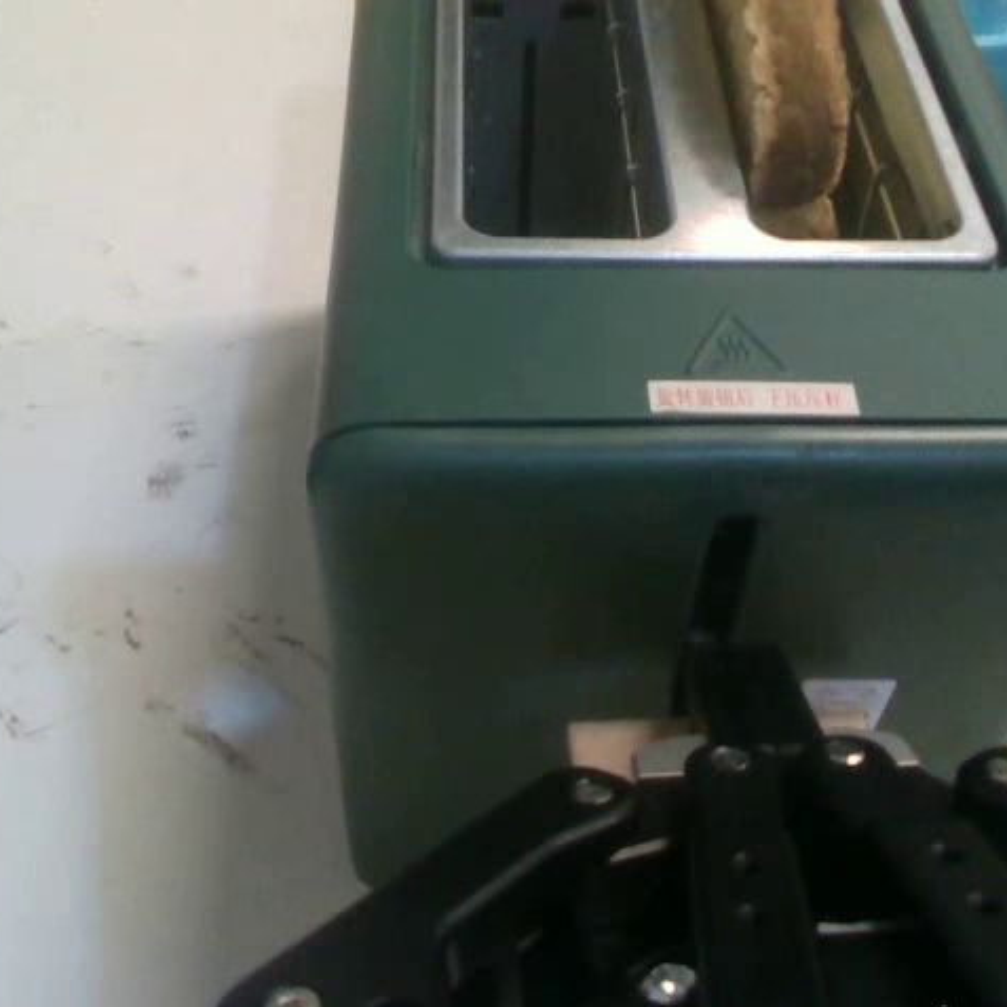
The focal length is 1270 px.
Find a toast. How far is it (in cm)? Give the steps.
Pixel: (786, 106)
Edges: (730, 107), (849, 89)
Apparent size = sqrt((849 - 730)**2 + (107 - 89)**2) = 120 px
Physical size ~ 2.0 cm
Distance = focal length * physical size / apparent size = 1270 * 2.0 / 120 = 21.2 cm
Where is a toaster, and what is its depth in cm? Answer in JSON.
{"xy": [528, 549], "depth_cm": 19.1}
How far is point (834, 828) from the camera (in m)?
0.13
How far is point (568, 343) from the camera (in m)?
0.19
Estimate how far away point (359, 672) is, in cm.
21.9
